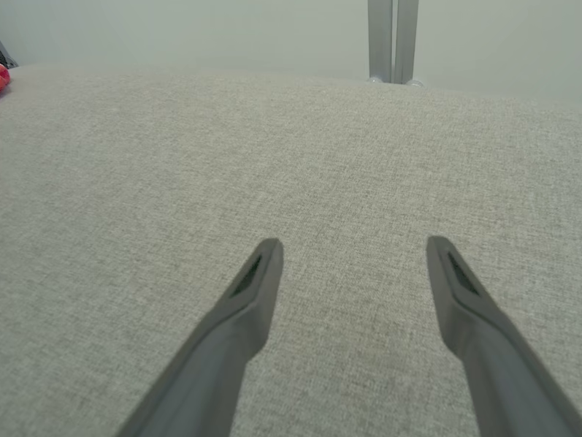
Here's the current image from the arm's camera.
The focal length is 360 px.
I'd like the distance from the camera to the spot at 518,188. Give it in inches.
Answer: 7.2 inches.
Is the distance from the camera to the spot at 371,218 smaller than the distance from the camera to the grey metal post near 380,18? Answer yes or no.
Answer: Yes.
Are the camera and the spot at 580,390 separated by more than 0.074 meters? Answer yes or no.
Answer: Yes.
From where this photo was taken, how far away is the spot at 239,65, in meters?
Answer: 0.727 meters.
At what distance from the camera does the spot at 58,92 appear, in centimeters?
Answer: 38.1 centimeters.
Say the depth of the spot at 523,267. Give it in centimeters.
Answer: 14.7 centimeters.
